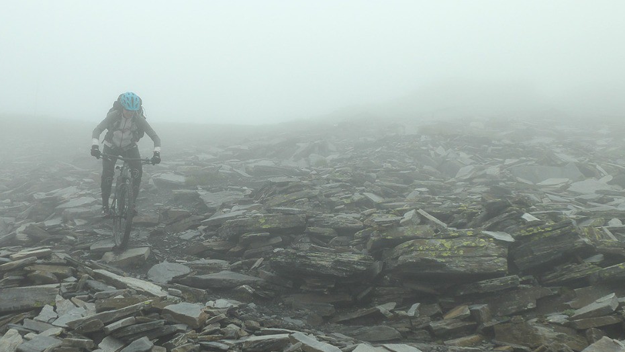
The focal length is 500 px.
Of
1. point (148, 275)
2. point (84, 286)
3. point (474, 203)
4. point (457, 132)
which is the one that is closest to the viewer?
point (84, 286)

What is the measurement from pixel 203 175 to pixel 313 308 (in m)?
9.76

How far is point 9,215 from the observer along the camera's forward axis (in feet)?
50.1

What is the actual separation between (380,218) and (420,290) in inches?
108

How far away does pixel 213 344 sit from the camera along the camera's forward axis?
21.0 feet

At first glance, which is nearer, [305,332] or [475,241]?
[305,332]

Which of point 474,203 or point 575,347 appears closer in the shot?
point 575,347

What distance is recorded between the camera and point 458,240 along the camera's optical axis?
946 cm

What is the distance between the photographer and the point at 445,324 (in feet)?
26.7

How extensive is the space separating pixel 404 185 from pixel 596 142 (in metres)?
16.2

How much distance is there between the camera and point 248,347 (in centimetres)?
616

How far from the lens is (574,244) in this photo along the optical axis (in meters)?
9.21

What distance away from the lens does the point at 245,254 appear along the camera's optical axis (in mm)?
10944

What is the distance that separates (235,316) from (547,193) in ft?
38.5

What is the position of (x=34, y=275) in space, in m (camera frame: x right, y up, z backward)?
(-4.67, -1.68, -8.09)

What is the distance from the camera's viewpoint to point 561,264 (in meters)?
9.21

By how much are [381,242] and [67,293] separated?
584cm

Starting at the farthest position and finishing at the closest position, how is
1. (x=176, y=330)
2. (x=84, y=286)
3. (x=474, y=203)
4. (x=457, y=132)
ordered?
(x=457, y=132)
(x=474, y=203)
(x=84, y=286)
(x=176, y=330)

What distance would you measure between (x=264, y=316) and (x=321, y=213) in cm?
411

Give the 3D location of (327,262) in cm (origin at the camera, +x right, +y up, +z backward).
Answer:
(28, -164, -940)

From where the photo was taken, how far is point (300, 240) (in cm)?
1115

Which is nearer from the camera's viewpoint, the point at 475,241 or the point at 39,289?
the point at 39,289

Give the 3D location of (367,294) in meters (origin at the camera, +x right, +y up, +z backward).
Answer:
(0.99, -2.19, -9.18)
